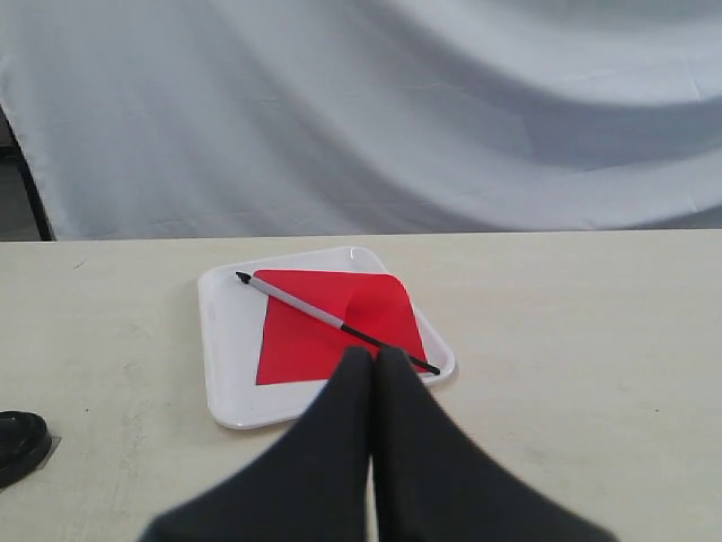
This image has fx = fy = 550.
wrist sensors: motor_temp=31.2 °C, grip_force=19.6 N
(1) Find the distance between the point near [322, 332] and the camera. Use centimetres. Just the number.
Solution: 51.5
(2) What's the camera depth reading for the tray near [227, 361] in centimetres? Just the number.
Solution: 48.3
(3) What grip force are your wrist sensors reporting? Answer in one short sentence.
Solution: My grip force reads 19.6 N.
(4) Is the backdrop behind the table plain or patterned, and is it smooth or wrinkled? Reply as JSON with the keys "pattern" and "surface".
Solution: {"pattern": "plain", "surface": "wrinkled"}
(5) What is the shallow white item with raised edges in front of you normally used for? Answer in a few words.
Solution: Holding or carrying things
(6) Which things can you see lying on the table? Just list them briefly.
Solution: White tray, red sheet, grey-and-black stick, dark rounded object
